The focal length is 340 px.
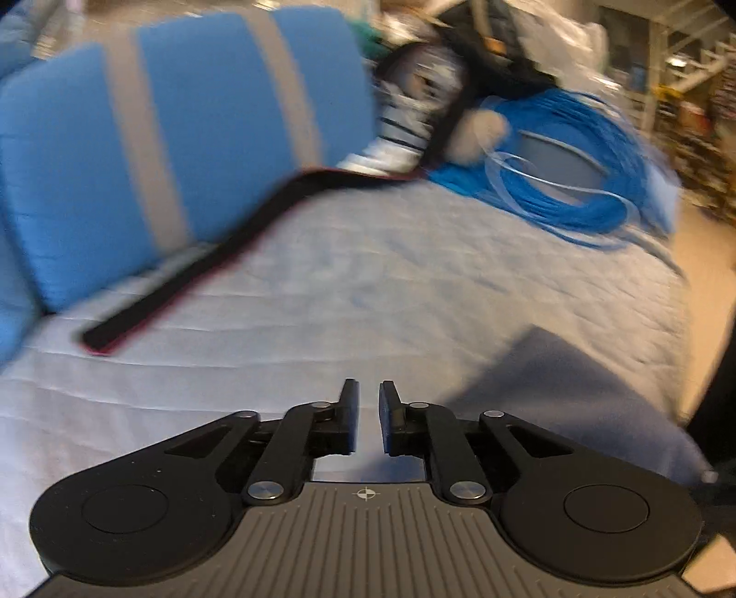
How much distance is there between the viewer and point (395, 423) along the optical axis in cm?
10.4

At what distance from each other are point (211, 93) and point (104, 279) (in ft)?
0.872

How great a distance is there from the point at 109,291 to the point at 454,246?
40.8 centimetres

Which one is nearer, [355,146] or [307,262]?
[307,262]

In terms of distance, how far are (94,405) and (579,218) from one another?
633 mm

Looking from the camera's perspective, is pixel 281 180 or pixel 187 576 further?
pixel 281 180

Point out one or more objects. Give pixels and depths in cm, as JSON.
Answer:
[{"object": "garment", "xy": [575, 390], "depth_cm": 15.4}]

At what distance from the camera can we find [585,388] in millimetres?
153

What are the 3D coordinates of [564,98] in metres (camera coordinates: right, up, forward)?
(0.360, 0.384, 0.452)

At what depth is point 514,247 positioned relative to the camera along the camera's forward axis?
0.382m

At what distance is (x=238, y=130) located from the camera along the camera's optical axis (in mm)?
377

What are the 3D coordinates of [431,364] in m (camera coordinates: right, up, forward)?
(0.050, -0.040, 0.252)

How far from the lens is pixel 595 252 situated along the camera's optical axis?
15.16 inches

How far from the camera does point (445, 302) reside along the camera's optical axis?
0.994ft

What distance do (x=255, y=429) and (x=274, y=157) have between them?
0.419 m

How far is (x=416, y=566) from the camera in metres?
0.039

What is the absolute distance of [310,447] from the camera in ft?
0.291

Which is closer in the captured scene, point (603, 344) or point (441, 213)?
point (603, 344)
